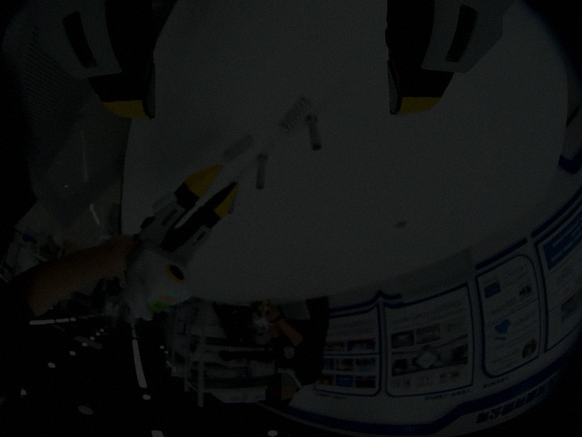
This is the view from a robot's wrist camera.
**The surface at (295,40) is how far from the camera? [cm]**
15.9

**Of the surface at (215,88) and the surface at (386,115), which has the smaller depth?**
surface at (215,88)

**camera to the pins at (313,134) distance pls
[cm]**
22.2

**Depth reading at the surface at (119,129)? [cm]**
23.8

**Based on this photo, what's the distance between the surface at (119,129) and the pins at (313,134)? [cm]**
31.7

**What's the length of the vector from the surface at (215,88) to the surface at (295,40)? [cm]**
10.9

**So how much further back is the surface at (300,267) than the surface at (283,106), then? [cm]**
52.6

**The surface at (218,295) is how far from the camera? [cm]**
133.7

